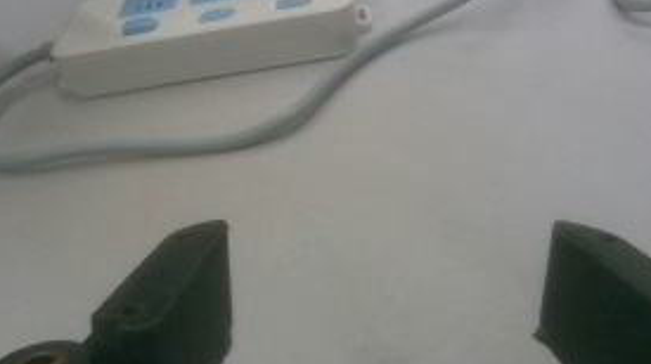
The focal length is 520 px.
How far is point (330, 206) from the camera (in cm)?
21.0
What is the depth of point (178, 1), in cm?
28.4
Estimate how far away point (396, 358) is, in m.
0.165
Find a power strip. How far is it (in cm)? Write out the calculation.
Location: (271, 15)
Edge pixels: (50, 52), (354, 2)
Size in the image = sqrt((354 - 50)^2 + (52 - 2)^2) = 308 px
Physical size ≈ 16.2 cm
Distance = focal length * physical size / size in the image = 520 * 16.2 / 308 = 27.4 cm
